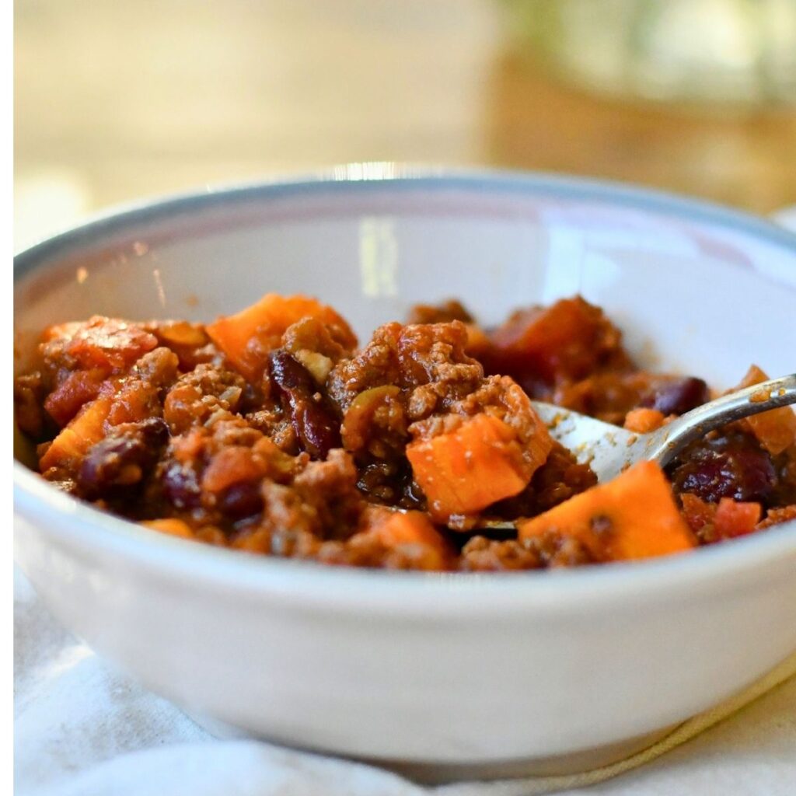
Question: What's the biggest dimension of the red bean located at 305,406 (centimeters)?
Answer: 1.8 cm.

